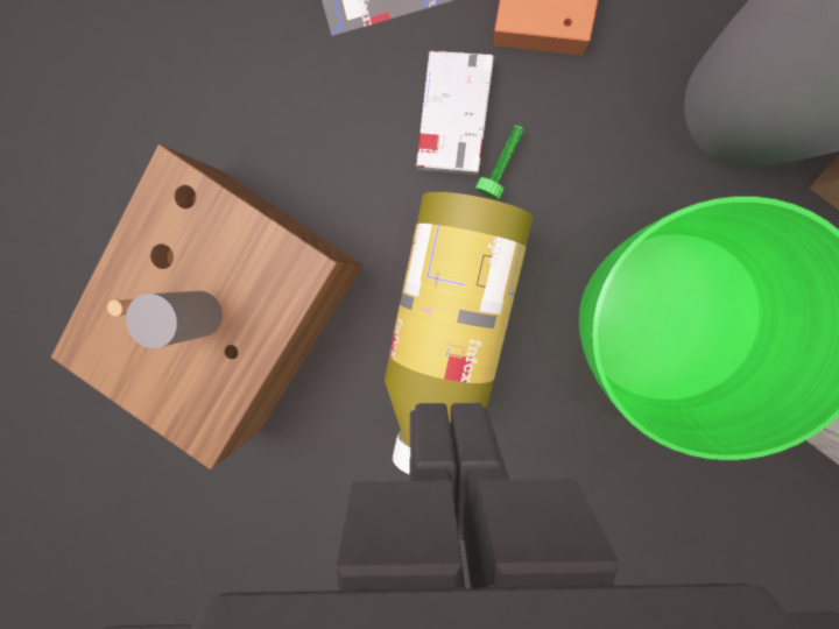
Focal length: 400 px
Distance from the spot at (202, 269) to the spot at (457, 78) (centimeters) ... 17
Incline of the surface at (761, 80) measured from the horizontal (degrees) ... 87
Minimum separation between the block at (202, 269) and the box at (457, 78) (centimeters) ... 6
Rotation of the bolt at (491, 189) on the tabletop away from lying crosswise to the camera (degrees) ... 64
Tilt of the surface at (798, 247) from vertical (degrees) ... 8
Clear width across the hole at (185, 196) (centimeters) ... 1
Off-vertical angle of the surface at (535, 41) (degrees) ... 1
